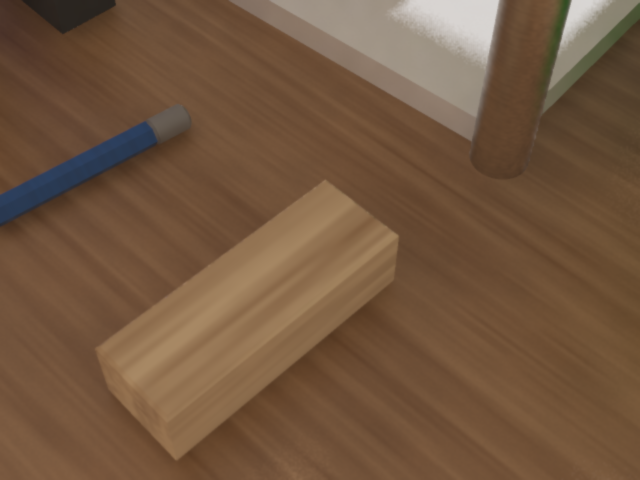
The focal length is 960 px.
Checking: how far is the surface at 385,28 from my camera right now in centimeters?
31.8 centimetres
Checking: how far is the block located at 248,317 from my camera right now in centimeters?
23.4 centimetres
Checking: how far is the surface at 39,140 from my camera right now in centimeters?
30.0 centimetres
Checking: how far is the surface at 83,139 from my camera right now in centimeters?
30.0 centimetres
